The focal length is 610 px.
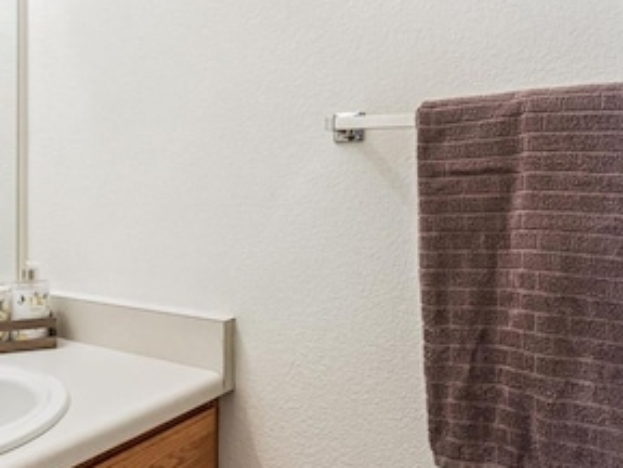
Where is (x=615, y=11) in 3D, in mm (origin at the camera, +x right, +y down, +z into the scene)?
(390, -292, 824)

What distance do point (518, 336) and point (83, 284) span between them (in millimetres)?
883

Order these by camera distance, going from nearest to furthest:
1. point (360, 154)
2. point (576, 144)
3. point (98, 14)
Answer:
point (576, 144) → point (360, 154) → point (98, 14)

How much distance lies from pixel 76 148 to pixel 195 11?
0.42 m

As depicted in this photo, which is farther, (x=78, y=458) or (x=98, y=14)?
(x=98, y=14)

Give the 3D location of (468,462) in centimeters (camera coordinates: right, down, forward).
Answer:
(20, 29, 86)

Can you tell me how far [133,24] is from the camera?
117cm

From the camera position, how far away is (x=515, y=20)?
875 mm

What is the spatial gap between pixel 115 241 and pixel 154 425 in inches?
16.9

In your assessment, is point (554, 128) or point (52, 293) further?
point (52, 293)

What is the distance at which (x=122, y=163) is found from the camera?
121 cm

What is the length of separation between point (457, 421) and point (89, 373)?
0.63 m

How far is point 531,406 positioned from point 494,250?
196mm

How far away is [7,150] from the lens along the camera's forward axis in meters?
1.35

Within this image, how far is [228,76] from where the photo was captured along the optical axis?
1084 millimetres

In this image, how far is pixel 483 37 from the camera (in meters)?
0.90

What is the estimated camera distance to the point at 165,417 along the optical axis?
965 millimetres

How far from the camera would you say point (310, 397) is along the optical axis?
1060mm

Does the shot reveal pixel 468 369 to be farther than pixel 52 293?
No

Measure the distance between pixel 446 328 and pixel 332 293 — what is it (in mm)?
222

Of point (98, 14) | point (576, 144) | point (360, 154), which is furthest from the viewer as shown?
point (98, 14)

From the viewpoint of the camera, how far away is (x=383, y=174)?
97cm

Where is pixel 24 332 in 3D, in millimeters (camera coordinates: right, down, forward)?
(-585, 198, 1206)
